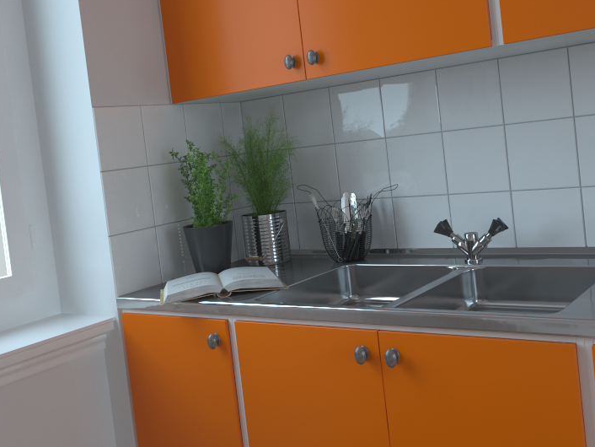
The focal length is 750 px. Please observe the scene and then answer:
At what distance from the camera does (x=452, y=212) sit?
88.1 inches

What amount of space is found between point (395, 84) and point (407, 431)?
107 cm

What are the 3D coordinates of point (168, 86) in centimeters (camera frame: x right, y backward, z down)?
(-41, -234, -44)

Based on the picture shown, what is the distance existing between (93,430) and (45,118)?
936 millimetres

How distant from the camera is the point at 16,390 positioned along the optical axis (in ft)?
6.46

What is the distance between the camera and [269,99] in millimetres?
2556

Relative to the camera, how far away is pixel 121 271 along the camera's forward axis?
2.16m

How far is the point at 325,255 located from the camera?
2476mm

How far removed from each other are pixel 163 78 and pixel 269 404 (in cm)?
107

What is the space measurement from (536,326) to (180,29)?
1.40 m

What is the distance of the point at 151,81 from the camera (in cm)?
228

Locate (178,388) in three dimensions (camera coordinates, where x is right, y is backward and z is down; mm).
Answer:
(-326, -2053, 449)

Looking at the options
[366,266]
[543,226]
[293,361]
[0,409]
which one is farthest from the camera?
[366,266]

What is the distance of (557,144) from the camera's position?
204 cm

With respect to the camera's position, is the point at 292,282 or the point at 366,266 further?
the point at 366,266

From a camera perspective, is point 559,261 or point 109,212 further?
point 109,212

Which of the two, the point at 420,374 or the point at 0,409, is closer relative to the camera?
the point at 420,374

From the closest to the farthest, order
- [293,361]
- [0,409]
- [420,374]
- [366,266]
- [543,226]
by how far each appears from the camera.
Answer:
1. [420,374]
2. [293,361]
3. [0,409]
4. [543,226]
5. [366,266]

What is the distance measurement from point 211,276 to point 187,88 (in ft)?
1.98

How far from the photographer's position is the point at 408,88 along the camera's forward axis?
2.26 meters

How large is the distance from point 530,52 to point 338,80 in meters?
0.54

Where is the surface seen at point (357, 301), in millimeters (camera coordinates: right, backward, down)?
(178, -2254, 231)

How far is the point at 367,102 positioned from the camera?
234 cm
